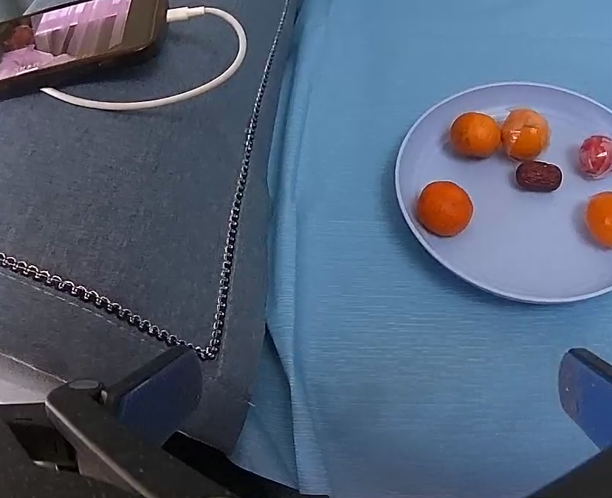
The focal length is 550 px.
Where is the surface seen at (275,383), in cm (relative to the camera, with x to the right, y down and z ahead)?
(-2.0, 8.1, 32.8)

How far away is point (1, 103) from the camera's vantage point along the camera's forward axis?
282 mm

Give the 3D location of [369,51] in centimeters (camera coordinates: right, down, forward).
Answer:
(5.8, -18.8, 49.8)

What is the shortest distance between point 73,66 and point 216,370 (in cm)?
18.7

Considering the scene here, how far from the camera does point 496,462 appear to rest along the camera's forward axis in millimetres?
293

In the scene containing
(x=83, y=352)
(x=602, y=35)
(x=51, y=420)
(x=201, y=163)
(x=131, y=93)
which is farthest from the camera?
(x=602, y=35)

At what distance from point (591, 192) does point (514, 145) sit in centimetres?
6.9

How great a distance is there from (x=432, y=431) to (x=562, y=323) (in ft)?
0.360

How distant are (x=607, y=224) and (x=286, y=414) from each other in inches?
9.57

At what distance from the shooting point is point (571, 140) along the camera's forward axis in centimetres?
39.1

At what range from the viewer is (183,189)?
30.5cm

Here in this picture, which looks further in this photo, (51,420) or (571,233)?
(571,233)

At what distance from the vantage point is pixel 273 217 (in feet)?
1.279

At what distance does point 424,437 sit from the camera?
30.9cm

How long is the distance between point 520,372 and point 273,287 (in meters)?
0.166

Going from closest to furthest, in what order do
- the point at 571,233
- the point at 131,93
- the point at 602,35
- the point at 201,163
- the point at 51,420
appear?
the point at 51,420
the point at 131,93
the point at 201,163
the point at 571,233
the point at 602,35

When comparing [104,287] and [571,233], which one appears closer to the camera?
[104,287]

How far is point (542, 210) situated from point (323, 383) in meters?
0.197

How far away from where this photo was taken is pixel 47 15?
0.315 metres

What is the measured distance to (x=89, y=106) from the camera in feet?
0.923

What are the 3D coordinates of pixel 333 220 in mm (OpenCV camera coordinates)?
(19, -20, 394)

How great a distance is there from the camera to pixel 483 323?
0.337 metres

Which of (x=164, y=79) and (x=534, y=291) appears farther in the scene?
(x=534, y=291)
